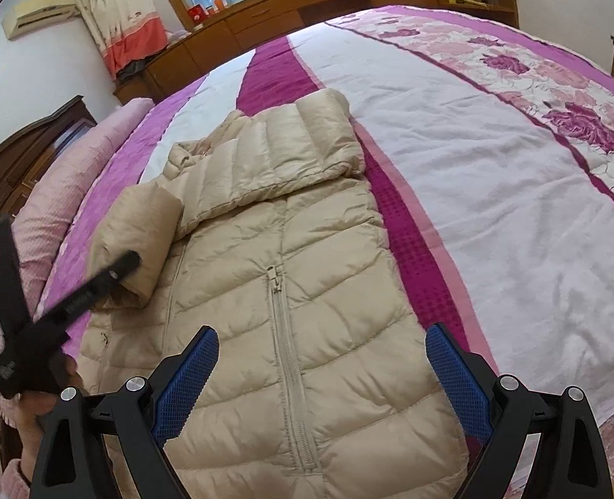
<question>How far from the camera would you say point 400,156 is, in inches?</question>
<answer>10.3 in</answer>
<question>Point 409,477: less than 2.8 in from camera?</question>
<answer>no</answer>
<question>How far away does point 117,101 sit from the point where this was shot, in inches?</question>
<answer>66.9 in</answer>
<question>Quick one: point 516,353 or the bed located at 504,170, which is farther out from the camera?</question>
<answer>the bed located at 504,170</answer>
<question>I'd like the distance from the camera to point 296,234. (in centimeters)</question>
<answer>23.0 cm</answer>
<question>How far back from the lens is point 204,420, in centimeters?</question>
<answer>15.3 cm</answer>
